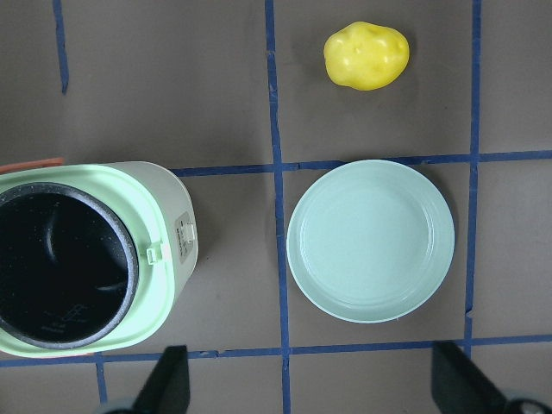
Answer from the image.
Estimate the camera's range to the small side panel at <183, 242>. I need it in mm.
The camera is 386 mm from the small side panel at <183, 242>.
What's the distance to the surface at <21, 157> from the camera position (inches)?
19.1 in, roughly.
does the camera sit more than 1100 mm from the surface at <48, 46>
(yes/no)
no
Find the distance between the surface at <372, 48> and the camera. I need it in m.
Roughly 0.420 m from the viewpoint.
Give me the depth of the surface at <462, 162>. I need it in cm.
Close to 48.7 cm.
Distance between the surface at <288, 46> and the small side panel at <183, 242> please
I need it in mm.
Straight line: 257 mm.
